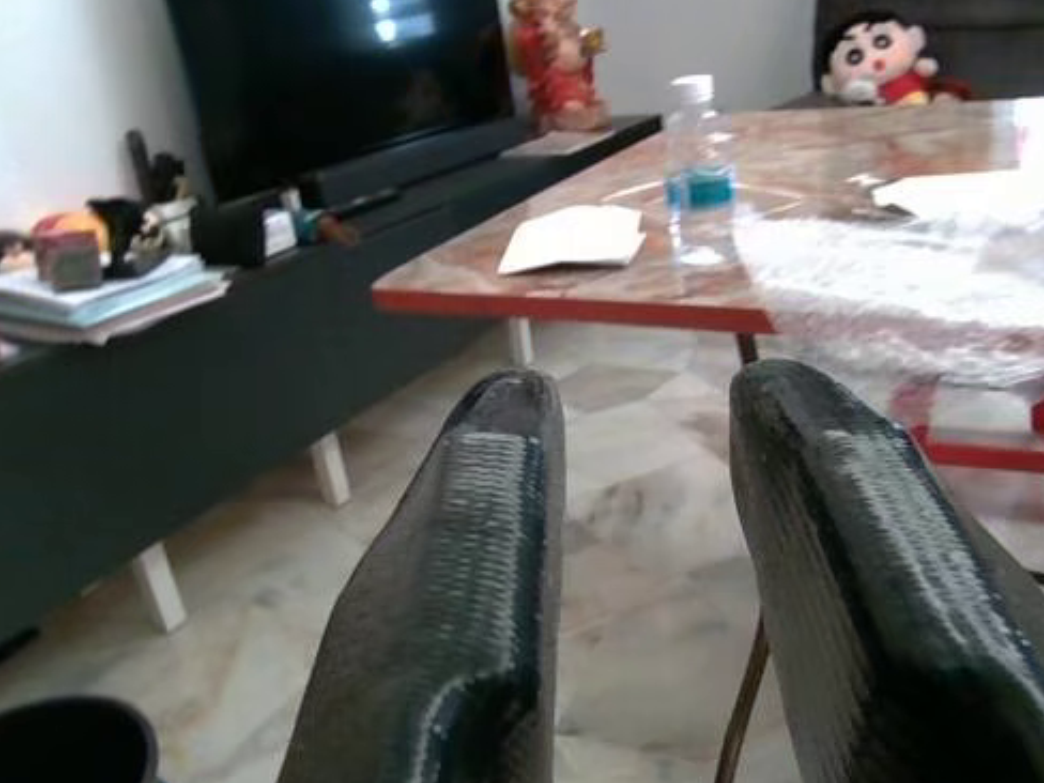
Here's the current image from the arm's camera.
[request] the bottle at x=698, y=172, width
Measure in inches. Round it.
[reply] Approximately 2 in
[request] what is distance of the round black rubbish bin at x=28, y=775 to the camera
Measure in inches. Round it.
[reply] Approximately 36 in
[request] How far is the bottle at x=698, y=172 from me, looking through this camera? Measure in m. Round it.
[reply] Approximately 0.64 m
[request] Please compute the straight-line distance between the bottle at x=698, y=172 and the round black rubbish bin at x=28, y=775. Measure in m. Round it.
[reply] Approximately 0.93 m
